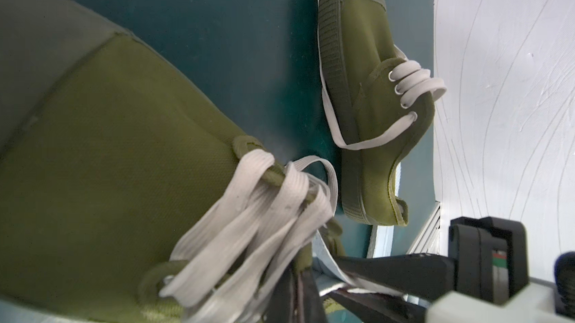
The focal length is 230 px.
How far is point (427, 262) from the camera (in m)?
0.116
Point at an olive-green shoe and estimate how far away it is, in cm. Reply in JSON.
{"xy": [379, 92], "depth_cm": 19.6}
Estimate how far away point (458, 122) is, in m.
0.544
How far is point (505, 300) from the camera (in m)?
0.103
